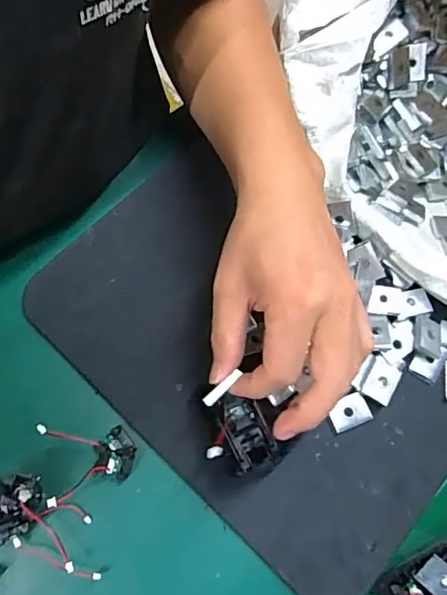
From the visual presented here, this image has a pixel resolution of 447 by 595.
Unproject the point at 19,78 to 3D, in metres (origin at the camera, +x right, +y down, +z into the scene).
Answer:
(-0.092, -0.098, 0.219)

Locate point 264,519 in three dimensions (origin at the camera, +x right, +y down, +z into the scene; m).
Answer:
(0.025, 0.143, 0.326)

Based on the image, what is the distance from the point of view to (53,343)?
349mm

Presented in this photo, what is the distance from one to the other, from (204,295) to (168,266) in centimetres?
3.7

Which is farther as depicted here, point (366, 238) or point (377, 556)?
point (366, 238)

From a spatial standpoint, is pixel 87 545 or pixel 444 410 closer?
pixel 87 545

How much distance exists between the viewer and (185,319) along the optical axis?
36.3cm

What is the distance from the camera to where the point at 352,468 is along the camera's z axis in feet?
1.131

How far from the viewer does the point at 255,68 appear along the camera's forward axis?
1.078 ft

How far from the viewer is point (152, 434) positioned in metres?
0.336

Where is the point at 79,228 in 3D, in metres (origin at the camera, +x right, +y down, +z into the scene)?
(-0.109, -0.052, 0.371)

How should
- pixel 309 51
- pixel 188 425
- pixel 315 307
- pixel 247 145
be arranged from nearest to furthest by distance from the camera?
1. pixel 315 307
2. pixel 247 145
3. pixel 188 425
4. pixel 309 51

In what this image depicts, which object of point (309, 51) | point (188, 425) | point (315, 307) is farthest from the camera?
point (309, 51)

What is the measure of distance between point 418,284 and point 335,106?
0.144 meters

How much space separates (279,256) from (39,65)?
147mm

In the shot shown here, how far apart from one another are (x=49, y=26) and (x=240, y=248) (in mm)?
144

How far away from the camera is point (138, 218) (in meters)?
0.390

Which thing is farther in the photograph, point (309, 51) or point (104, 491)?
point (309, 51)

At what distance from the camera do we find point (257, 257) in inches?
10.91

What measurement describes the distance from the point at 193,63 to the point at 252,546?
320mm

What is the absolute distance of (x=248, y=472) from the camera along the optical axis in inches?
12.97

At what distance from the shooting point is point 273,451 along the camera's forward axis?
332mm

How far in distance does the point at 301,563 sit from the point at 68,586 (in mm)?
144
